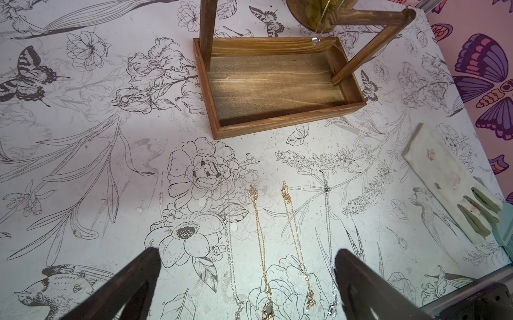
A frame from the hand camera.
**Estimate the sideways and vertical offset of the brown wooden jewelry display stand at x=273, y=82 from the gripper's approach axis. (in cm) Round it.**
Right 5 centimetres, up 5 centimetres.

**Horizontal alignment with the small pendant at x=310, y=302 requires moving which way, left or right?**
Right.

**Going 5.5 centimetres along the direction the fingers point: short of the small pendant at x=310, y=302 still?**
Yes.

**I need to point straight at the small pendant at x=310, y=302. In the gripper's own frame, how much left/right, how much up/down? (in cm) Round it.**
Right 9 centimetres, down 21 centimetres.

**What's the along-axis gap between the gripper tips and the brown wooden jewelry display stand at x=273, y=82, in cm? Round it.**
About 31 centimetres.

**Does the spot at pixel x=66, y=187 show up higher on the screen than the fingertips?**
Yes.

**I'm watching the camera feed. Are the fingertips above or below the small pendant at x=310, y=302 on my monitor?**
Above.

